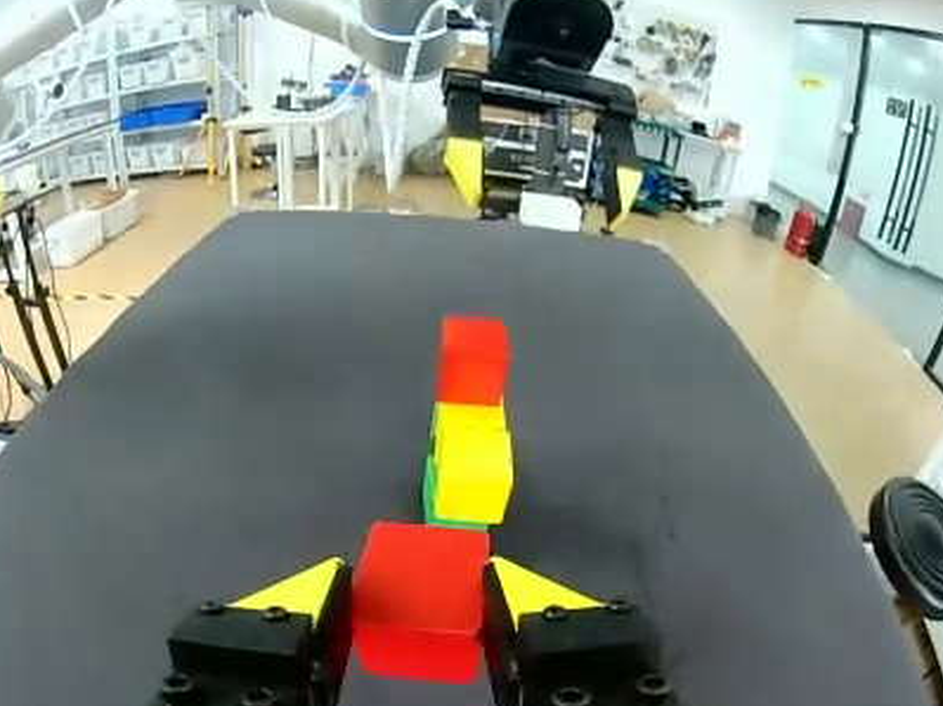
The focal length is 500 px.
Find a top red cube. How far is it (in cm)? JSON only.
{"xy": [473, 348], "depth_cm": 22.1}
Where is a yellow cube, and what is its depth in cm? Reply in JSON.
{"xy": [473, 454], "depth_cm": 20.8}
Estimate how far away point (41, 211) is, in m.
3.104
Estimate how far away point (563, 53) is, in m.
0.269
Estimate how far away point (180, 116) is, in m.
3.538
